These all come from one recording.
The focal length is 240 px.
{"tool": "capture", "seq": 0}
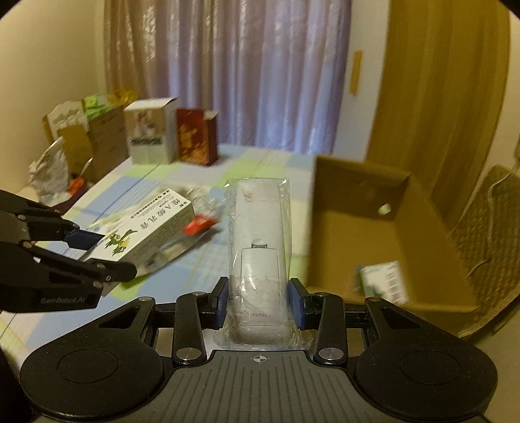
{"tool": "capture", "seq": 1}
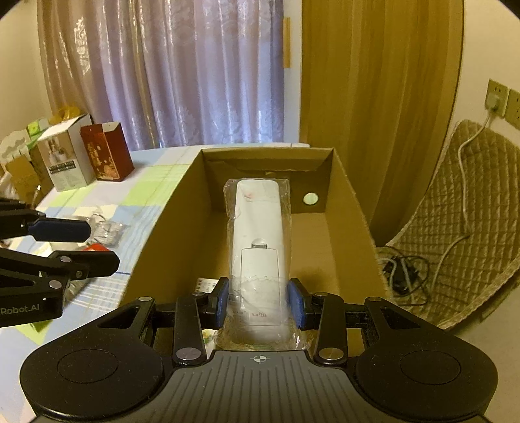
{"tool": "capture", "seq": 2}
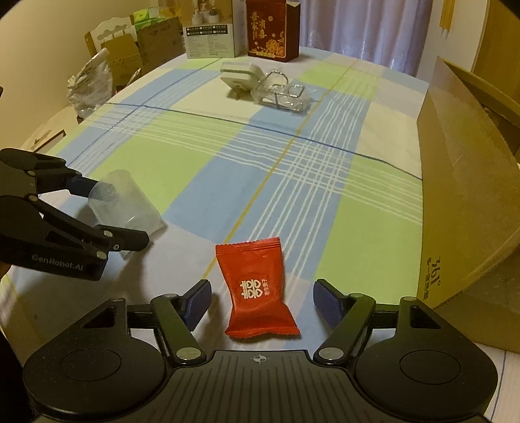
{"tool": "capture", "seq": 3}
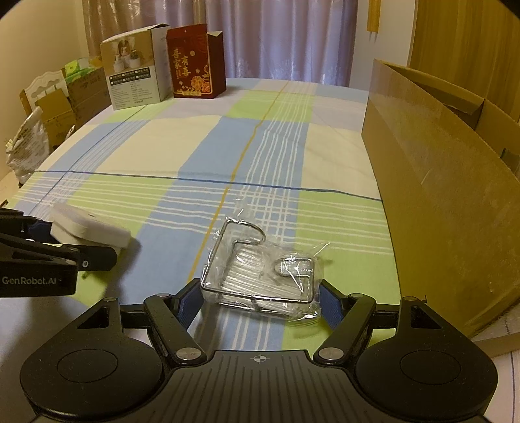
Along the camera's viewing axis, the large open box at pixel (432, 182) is 5 in out.
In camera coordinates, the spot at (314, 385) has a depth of 2 in.
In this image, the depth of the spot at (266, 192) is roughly 10 in.
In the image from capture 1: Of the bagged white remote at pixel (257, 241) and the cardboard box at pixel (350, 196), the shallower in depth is the bagged white remote.
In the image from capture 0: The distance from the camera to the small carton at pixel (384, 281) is 11 in.
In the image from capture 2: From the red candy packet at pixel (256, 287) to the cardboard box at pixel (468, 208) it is 6 in.
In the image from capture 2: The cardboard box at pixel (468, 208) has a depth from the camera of 4 in.
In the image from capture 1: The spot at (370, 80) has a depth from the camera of 20 in.
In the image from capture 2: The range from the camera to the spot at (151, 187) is 9 in.
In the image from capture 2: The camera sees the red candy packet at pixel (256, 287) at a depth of 5 in.
